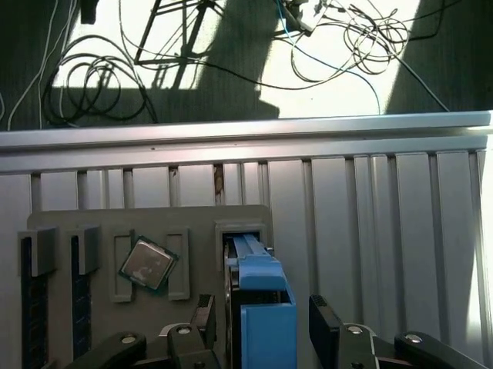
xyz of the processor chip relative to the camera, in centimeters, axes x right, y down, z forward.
(-8.0, 6.3, 24.7)
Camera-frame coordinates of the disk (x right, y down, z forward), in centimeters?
(0.5, 4.1, 11.6)
